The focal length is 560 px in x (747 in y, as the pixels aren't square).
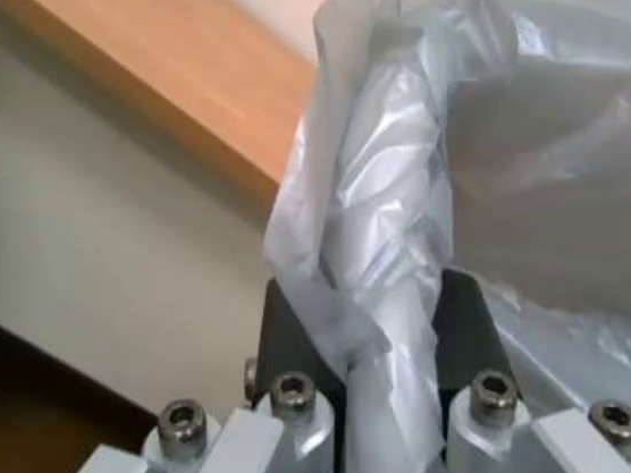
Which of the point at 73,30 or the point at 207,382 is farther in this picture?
the point at 207,382

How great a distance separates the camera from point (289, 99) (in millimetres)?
460

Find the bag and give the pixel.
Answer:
(402,219)

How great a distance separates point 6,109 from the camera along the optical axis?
0.994 feet

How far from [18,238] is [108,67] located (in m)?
0.107

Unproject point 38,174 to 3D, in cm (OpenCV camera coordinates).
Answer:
(-15.9, -2.7, 31.6)

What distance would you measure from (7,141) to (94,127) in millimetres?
50

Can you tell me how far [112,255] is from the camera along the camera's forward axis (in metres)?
0.335

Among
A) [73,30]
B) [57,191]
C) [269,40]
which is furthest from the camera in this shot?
[269,40]

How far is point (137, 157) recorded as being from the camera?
314 millimetres

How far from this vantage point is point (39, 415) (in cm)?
59.4

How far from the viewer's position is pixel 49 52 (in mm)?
292

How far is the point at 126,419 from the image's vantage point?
2.175 ft

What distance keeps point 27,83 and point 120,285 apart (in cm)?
10.2

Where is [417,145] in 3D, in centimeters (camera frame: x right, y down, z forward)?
(2.2, -1.5, 12.1)

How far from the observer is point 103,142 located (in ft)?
1.021

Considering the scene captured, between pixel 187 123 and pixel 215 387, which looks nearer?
pixel 187 123

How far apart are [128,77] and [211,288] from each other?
0.359ft
